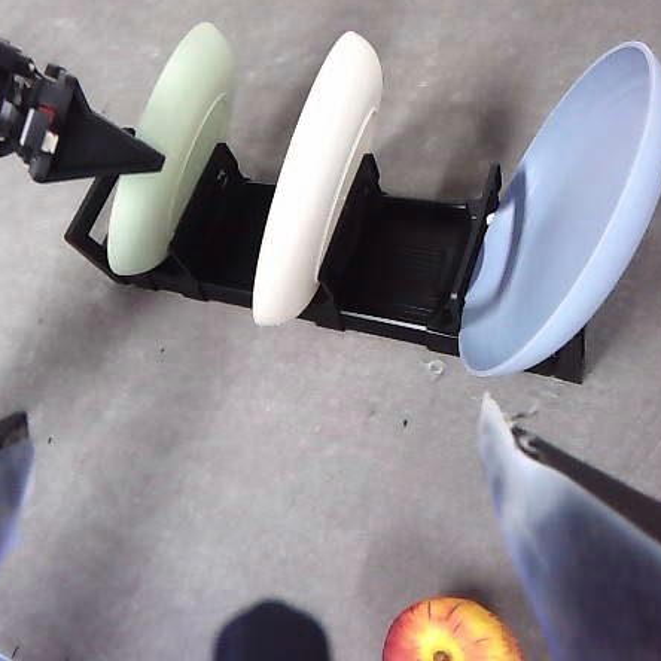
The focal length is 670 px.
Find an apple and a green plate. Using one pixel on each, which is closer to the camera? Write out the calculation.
Apple: pixel (451, 636), depth ~ 34.3 cm
Green plate: pixel (173, 142), depth ~ 44.3 cm
Depths: 34.3 < 44.3
Closer: apple
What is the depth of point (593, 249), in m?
0.294
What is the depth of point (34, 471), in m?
0.563
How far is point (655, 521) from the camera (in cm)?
9.1
